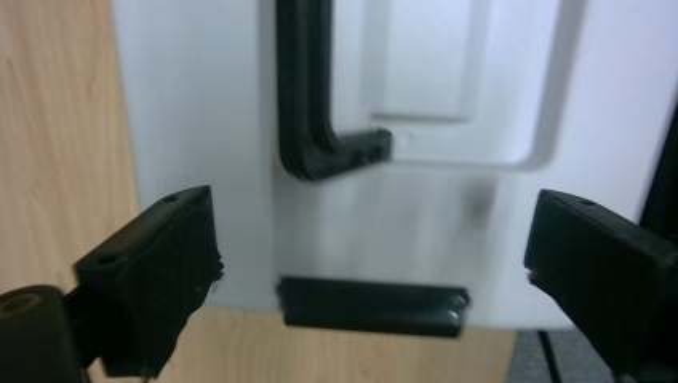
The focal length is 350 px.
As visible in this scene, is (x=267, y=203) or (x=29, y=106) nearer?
(x=267, y=203)

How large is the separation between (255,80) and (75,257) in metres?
0.283

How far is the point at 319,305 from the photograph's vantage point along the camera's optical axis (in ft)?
0.449

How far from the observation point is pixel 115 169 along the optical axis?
0.912 feet

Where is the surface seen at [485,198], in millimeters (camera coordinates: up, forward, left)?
(-3, 141, -59)

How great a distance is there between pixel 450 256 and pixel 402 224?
0.025m

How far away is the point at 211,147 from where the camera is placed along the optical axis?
0.458 feet

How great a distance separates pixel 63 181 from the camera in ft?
0.928

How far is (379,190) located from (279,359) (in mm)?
250

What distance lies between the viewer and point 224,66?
0.131 meters

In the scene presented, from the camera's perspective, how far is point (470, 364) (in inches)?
12.21

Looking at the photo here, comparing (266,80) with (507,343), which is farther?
(507,343)

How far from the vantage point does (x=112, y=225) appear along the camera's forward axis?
11.52 inches

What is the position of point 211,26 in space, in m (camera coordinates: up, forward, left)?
(0.061, 0.126, 0.047)

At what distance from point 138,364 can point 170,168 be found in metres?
0.091

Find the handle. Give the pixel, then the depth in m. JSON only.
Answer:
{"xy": [315, 104], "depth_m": 0.111}

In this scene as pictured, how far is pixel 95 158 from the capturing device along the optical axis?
276 millimetres
